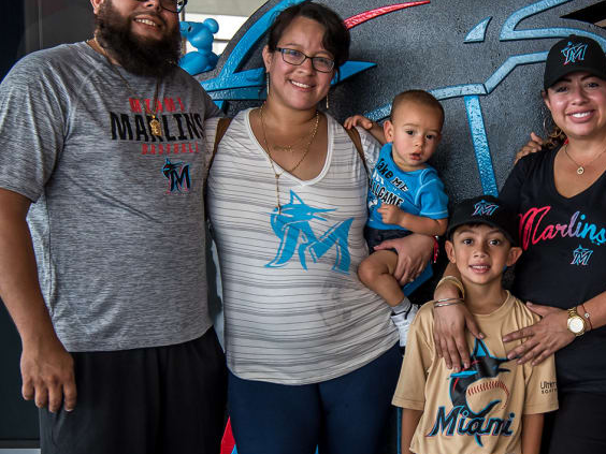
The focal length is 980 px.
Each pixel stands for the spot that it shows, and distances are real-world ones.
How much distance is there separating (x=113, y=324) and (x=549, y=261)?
1.01 metres

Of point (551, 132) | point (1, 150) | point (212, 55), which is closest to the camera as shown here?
point (1, 150)

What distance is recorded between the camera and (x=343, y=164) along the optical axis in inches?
97.6

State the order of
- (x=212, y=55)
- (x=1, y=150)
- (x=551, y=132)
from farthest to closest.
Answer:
(x=212, y=55), (x=551, y=132), (x=1, y=150)

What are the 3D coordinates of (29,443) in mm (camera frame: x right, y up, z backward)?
(-1108, -908, -4280)

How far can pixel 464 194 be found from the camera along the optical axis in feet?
10.8

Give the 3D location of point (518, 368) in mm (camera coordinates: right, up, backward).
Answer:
(498, -329, -2214)

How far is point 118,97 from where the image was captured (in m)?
2.38

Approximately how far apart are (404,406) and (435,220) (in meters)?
0.50

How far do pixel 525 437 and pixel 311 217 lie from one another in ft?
2.43

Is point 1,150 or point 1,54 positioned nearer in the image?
point 1,150

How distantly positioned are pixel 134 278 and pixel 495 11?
1.61 meters

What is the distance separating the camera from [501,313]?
2.25 meters

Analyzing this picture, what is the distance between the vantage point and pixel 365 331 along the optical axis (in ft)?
7.99

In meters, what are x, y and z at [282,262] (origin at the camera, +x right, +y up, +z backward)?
(-0.04, -0.09, -2.39)

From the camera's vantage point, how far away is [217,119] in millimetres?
2554

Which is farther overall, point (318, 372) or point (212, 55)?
point (212, 55)

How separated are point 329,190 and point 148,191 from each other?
1.36 feet

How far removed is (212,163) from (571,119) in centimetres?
88

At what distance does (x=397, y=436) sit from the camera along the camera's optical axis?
331cm

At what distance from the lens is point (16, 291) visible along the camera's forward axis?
2213 millimetres

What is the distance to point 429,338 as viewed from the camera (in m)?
2.28

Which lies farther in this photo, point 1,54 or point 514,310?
point 1,54
